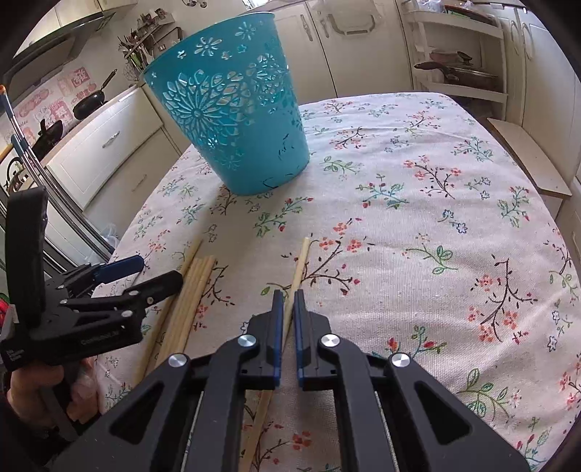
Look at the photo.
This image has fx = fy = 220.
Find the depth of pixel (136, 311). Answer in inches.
4.3 inches
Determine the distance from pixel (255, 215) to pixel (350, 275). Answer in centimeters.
10.2 centimeters
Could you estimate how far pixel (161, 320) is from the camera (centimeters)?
15.3 centimeters
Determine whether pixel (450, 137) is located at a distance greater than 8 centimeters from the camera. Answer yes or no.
Yes
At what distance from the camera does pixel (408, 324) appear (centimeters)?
9.8 centimeters
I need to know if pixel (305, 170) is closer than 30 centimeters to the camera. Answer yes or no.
Yes
